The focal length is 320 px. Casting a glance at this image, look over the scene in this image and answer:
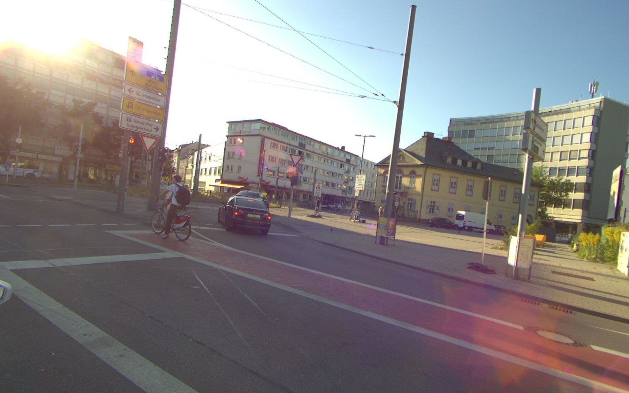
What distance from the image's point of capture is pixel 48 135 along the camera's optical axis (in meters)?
44.5

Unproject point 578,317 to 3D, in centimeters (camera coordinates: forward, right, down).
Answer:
(694, 564, 232)

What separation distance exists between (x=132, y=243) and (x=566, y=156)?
82.8 meters

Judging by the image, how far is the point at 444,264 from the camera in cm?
1120

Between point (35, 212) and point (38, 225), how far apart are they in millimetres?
3195

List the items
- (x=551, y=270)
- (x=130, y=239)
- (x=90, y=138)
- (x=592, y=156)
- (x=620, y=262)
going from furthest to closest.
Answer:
1. (x=592, y=156)
2. (x=90, y=138)
3. (x=620, y=262)
4. (x=551, y=270)
5. (x=130, y=239)

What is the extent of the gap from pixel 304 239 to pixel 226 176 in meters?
60.3

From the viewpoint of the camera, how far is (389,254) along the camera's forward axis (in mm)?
12072

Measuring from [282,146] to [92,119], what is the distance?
36007 mm

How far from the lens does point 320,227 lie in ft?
71.5

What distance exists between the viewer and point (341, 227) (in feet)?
78.4

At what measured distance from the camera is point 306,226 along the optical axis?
21390 mm

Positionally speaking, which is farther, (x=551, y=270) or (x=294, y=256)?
(x=551, y=270)

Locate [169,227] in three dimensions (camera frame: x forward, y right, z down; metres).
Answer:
(9.07, -4.11, 0.59)

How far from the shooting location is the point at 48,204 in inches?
523

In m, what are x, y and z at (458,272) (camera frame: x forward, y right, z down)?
(10.03, 4.43, 2.00)

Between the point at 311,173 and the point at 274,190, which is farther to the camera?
the point at 311,173

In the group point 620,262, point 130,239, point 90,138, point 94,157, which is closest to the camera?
point 130,239

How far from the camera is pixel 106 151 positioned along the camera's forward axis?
149 feet

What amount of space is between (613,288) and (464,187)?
150 feet

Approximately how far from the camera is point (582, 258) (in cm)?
1957

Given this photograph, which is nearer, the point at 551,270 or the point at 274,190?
the point at 551,270

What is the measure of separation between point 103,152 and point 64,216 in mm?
43062
